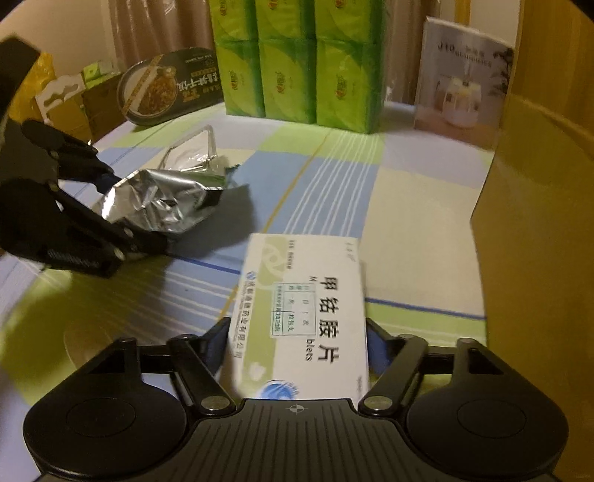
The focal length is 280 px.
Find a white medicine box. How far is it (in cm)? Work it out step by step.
Pixel: (301, 319)
Endpoints: (233, 314), (365, 322)
Apparent size = sqrt((365 - 233)^2 + (322 - 314)^2) = 132 px
Physical size ≈ 6.2 cm
Distance = focal length * physical size / apparent size = 280 * 6.2 / 132 = 13.2 cm
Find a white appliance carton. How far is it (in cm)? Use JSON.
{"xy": [464, 85], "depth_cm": 27.9}
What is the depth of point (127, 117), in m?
0.373
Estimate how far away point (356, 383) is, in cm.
10.6
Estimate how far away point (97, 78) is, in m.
0.842
